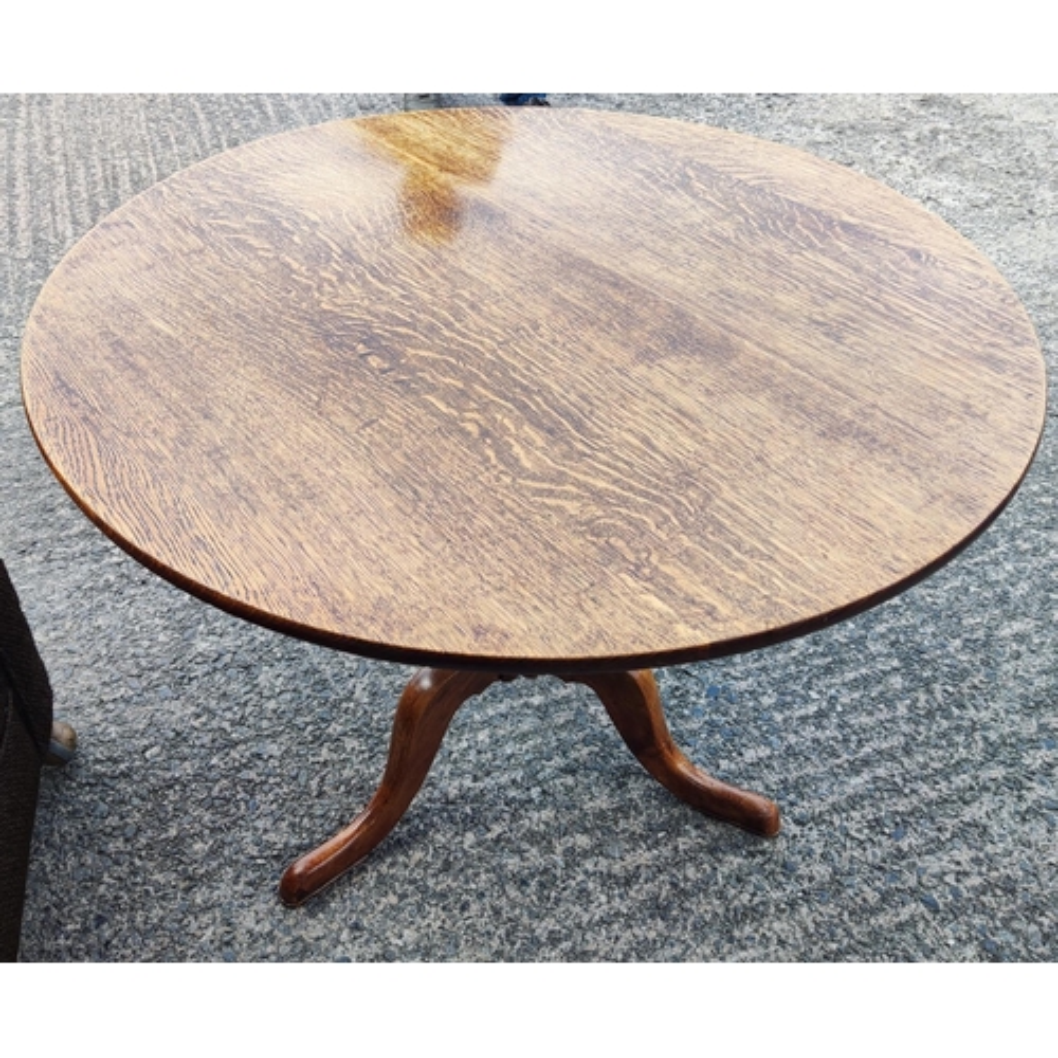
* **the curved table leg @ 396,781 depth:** 200.6 cm
